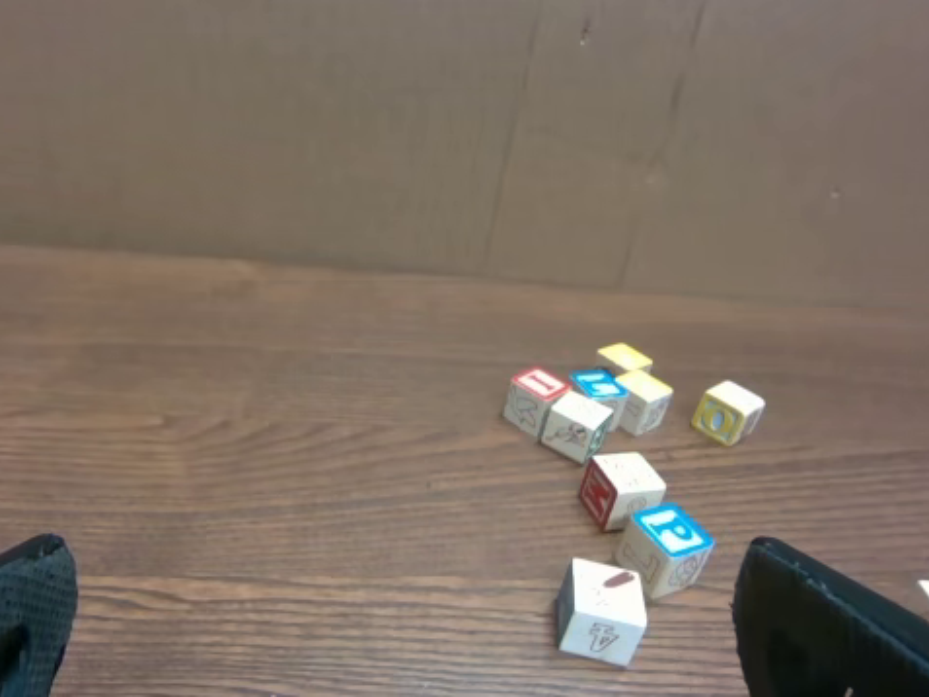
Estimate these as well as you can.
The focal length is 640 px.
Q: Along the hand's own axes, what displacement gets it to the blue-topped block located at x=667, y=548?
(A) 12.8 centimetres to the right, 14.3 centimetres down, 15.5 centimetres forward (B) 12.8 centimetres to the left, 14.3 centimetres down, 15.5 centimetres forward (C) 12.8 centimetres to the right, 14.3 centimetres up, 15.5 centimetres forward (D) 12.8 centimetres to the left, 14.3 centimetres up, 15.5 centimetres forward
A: (A) 12.8 centimetres to the right, 14.3 centimetres down, 15.5 centimetres forward
